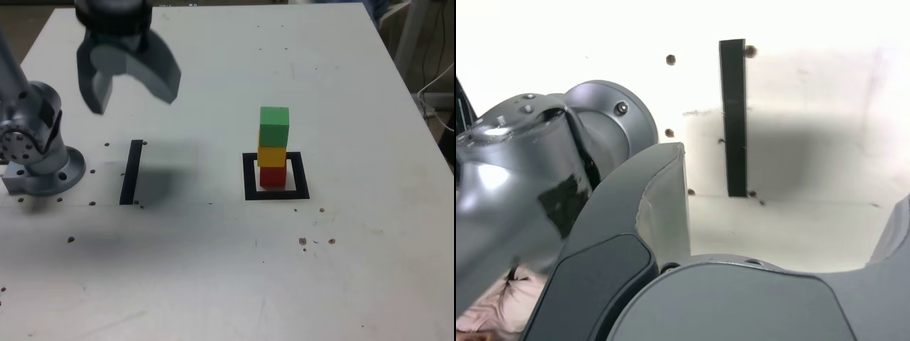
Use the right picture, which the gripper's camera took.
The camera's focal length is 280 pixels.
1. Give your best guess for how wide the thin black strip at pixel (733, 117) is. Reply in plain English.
About 1.9cm across.
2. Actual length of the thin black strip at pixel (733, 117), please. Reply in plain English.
About 14.8cm.
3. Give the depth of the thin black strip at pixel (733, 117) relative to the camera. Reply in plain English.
I'd say 24.3cm.
